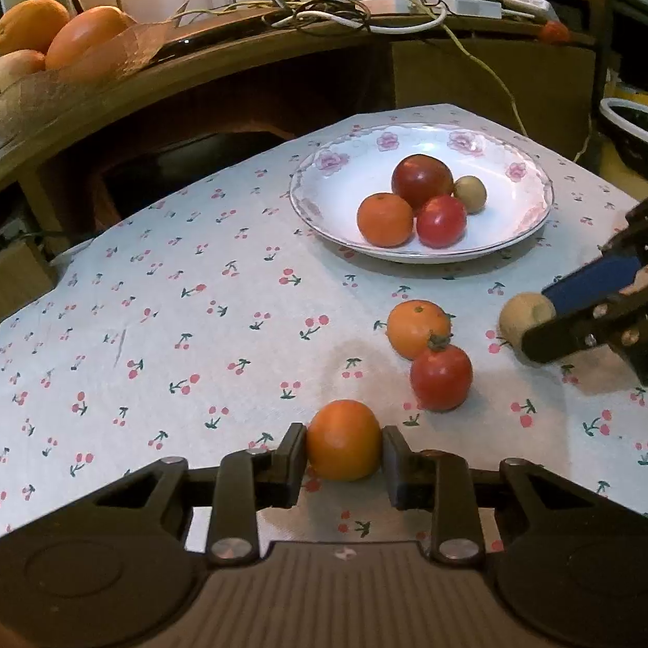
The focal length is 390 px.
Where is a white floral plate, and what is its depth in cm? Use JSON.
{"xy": [354, 167], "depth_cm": 28.9}
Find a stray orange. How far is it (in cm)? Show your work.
Pixel: (342, 434)
Opposite edges: (343, 400), (343, 480)
Apparent size = 480 - 400 = 80 px
Actual size ≈ 3.2 cm
Depth = focal length · actual size / apparent size = 390 · 3.2 / 80 = 15.6 cm
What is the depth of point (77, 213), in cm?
31.8
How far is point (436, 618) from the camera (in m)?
0.042
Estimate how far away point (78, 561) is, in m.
0.045
